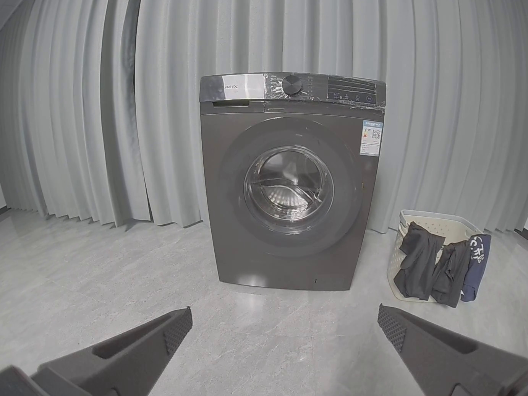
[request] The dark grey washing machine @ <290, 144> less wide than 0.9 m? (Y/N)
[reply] Y.
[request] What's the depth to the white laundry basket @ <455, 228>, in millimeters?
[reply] 790 mm.
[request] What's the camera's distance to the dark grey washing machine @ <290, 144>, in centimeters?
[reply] 59.8 cm.
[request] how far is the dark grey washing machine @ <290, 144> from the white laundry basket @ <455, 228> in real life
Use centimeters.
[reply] 90.7 cm.
